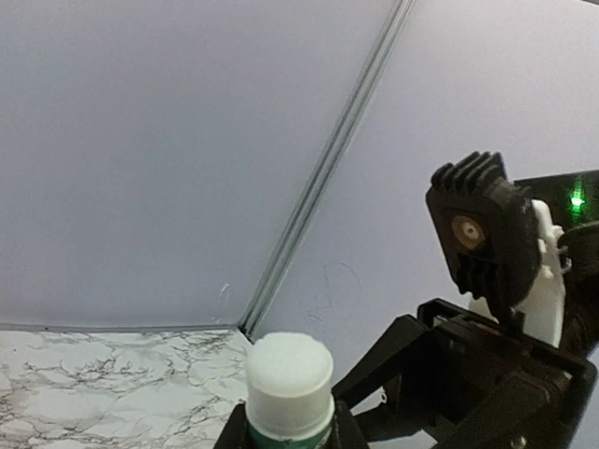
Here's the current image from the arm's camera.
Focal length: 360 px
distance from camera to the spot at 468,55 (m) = 0.612
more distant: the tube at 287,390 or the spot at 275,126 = spot at 275,126
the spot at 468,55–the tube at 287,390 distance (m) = 0.739
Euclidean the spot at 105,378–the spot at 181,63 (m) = 0.478
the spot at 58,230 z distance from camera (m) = 0.458
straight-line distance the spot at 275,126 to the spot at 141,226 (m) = 0.299
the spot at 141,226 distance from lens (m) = 0.557
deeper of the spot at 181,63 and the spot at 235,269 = spot at 235,269
